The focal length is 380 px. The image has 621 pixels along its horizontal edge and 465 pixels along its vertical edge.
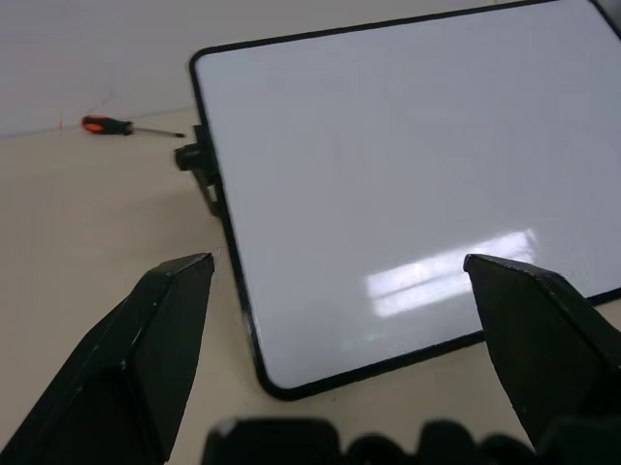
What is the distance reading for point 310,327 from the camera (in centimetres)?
18.1

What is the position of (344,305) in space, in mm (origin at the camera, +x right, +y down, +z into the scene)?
(16, 34, 185)

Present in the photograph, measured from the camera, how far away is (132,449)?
2.58 inches

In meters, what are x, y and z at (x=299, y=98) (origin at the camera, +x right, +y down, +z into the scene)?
(-0.007, -0.080, 0.223)

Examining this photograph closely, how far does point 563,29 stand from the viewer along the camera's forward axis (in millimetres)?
250

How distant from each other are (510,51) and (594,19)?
6.9cm

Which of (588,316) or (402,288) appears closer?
(588,316)

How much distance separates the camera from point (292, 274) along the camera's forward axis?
189 mm

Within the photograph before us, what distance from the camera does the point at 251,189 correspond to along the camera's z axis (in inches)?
7.94

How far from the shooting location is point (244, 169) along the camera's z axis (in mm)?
205

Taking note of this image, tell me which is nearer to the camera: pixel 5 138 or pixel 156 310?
pixel 156 310

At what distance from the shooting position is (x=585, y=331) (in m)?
0.065

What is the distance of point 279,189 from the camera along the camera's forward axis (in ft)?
0.664

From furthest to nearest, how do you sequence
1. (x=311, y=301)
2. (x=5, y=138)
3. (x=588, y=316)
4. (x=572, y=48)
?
(x=5, y=138) → (x=572, y=48) → (x=311, y=301) → (x=588, y=316)

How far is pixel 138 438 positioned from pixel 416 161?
18.5 cm

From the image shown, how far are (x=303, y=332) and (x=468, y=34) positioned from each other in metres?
0.216

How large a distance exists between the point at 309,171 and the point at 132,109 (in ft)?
0.893

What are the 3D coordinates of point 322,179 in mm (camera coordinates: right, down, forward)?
(6, -30, 205)

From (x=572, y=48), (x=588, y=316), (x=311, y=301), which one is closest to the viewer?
(x=588, y=316)

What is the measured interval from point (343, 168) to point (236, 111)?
7.0 cm

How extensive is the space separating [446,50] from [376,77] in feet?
0.169

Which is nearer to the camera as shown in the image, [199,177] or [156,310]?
[156,310]

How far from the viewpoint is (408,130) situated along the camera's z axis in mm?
217
